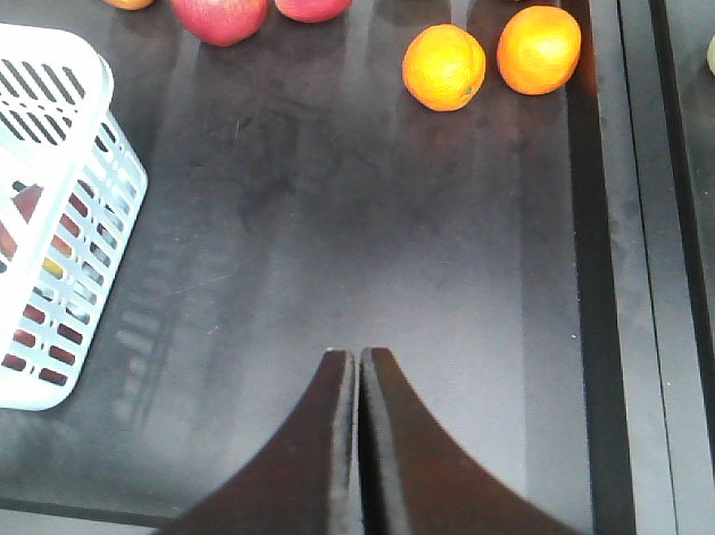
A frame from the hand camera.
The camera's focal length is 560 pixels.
Okay, how far behind point (8,312) does point (424,351) sit?
a) 6 centimeters b) 1 centimeter c) 12 centimeters d) 3 centimeters
c) 12 centimeters
Report the depth value at point (529,386).
a) 140 centimeters b) 79 centimeters c) 45 centimeters d) 248 centimeters
c) 45 centimeters
Depth reading at point (493,394)?
a) 70 centimeters b) 45 centimeters c) 109 centimeters
b) 45 centimeters
